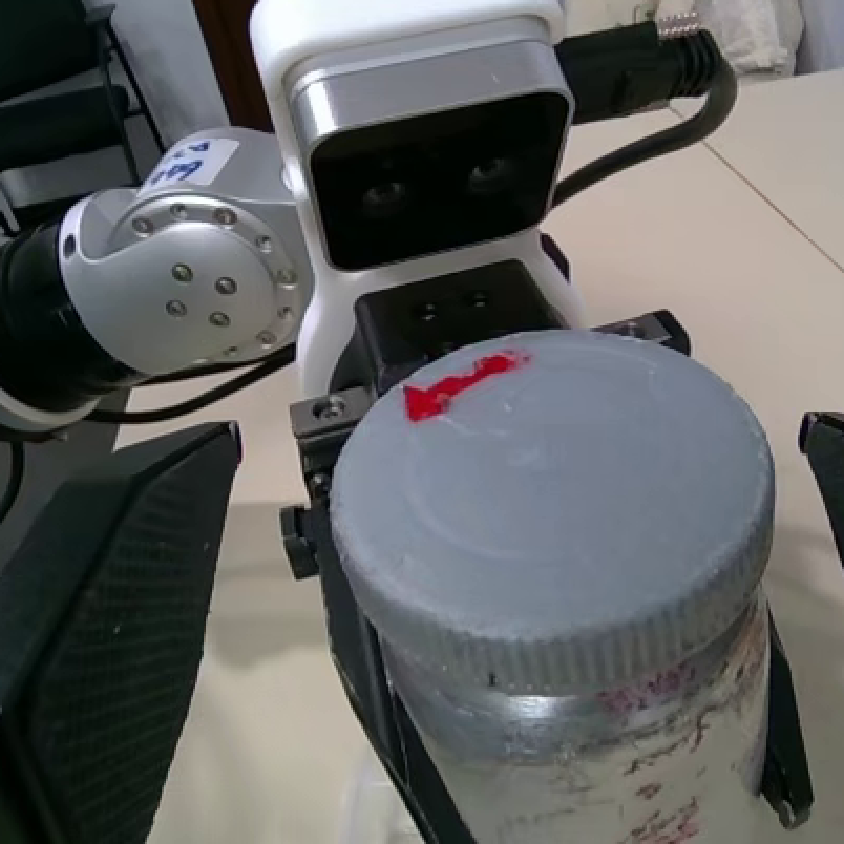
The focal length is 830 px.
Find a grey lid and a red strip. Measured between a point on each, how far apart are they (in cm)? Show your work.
Grey lid: pixel (553, 530), depth ~ 7.7 cm
Red strip: pixel (427, 404), depth ~ 9.4 cm
Offset in the image plane ~ 1.7 cm
Depth offset = 9.4 - 7.7 = 1.7 cm
Straight-line distance = sqrt(offset in the image plane**2 + depth offset**2) = sqrt(1.7**2 + 1.7**2) = 2.4 cm
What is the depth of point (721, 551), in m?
0.07
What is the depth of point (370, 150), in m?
0.12
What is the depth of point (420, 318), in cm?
15.5
